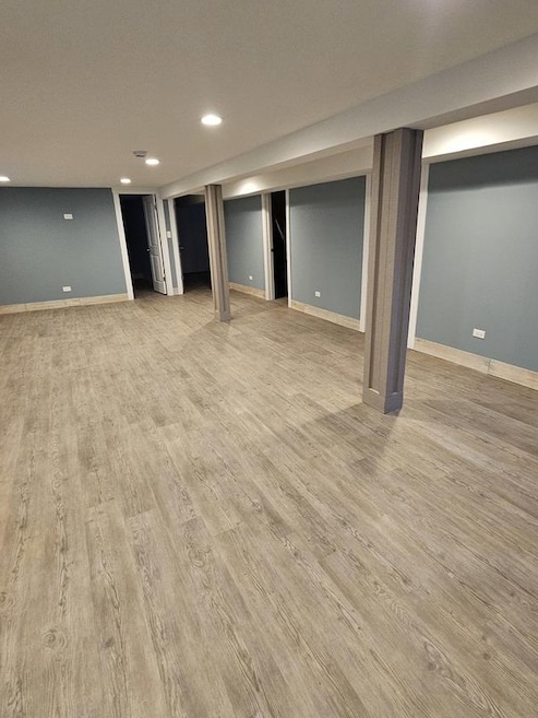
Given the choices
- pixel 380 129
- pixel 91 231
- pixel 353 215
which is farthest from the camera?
pixel 91 231

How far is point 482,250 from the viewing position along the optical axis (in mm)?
3664

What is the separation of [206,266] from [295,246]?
20.2 ft

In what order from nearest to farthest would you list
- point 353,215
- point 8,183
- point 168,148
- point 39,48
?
point 39,48, point 168,148, point 353,215, point 8,183

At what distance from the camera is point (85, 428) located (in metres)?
3.12

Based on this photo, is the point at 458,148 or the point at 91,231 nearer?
the point at 458,148

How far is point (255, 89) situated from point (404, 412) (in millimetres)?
2720

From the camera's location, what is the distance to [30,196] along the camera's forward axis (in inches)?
274

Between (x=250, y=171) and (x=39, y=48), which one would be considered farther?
(x=250, y=171)

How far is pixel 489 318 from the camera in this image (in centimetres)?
374

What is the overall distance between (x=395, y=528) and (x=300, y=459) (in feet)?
2.59

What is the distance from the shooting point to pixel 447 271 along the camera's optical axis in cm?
404

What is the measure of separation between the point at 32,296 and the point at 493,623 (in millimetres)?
8575

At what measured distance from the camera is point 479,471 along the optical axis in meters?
2.41

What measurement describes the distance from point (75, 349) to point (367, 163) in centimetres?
457

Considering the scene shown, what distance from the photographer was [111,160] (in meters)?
4.57

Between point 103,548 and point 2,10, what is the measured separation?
2.46 m

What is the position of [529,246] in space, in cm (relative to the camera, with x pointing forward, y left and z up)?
(328, -245, 106)

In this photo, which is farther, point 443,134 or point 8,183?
point 8,183

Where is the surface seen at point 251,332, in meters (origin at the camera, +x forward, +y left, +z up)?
(5.56, 0.26, 0.42)

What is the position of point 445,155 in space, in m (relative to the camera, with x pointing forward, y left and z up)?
(3.52, -1.79, 2.07)

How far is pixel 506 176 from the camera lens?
3324mm

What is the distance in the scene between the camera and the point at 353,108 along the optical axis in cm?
267
